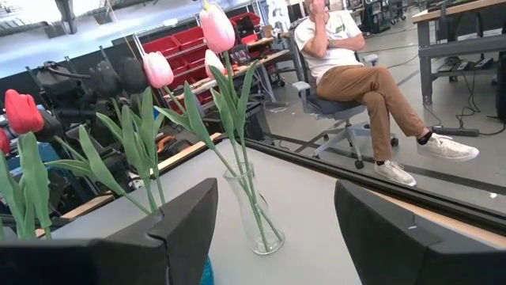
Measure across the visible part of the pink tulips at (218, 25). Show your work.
Actual size: about 3.1 cm
Endpoints: (203, 32), (230, 20)
Size in pixels = sqrt((230 - 203)^2 + (32 - 20)^2) = 30 px
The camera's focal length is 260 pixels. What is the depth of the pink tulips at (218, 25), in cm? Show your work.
Depth = focal length * actual size / size in pixels = 260 * 3.1 / 30 = 26.9 cm
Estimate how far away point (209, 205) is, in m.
0.090
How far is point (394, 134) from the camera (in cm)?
205.3
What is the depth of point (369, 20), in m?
5.411
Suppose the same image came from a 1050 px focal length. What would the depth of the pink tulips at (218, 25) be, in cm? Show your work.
Depth = focal length * actual size / size in pixels = 1050 * 3.1 / 30 = 108.5 cm
